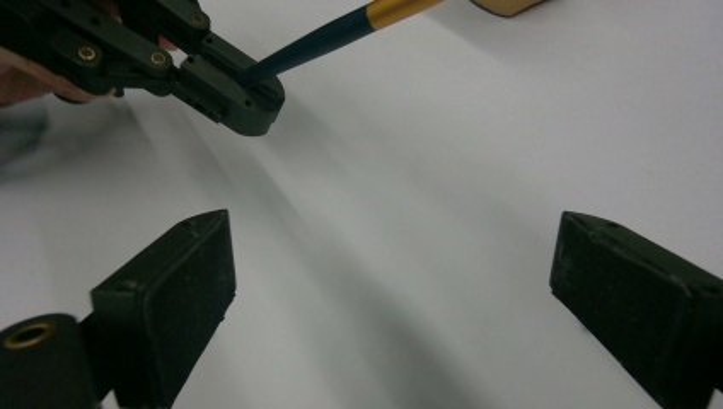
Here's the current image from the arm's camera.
Which is the closer of the two, the spot at x=224, y=82 or the brush at x=341, y=34?
the brush at x=341, y=34
How long would a straight line from the brush at x=341, y=34 to the spot at x=297, y=338 be (centimetres)?
roughly 11.8 cm
the spot at x=493, y=149 vs the spot at x=520, y=259, which is further away
the spot at x=493, y=149
distance camera the spot at x=77, y=126
In centimetres, please.
roughly 24.5 cm
Quick one: depth of the spot at x=631, y=184 (centimetres)?
roughly 16.7 cm
Check whether the spot at x=573, y=224 lies at a greater depth than the spot at x=297, y=338.
no
